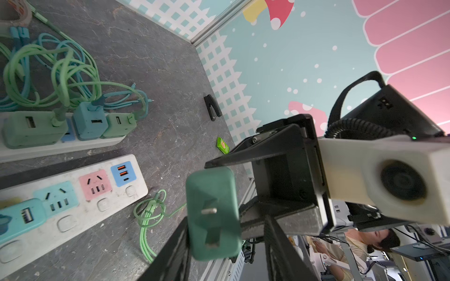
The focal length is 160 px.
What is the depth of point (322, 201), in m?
0.13
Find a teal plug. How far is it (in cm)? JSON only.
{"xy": [88, 117], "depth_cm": 21.3}
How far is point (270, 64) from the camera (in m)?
0.72
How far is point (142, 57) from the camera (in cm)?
44.3
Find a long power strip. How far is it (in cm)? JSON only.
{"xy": [82, 195], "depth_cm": 21.4}
